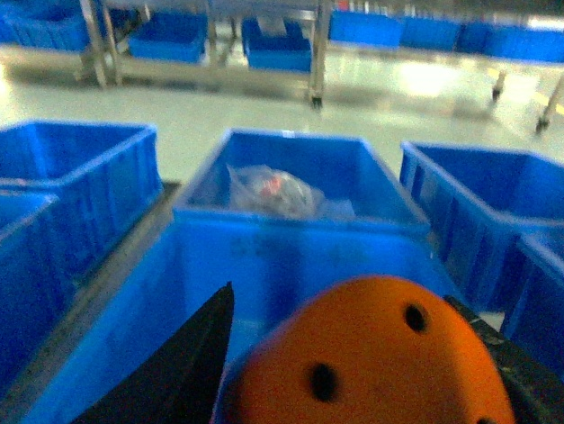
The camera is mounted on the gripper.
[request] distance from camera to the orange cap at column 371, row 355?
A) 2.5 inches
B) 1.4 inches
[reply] A
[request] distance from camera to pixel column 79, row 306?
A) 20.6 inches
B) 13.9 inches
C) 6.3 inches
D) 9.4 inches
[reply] A
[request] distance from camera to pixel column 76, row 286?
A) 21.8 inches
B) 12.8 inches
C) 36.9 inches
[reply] A
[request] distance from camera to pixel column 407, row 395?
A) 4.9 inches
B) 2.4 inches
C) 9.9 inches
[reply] B
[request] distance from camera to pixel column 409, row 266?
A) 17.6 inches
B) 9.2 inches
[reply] A
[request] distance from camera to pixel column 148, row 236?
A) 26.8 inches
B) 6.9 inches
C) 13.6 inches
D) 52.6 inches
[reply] A
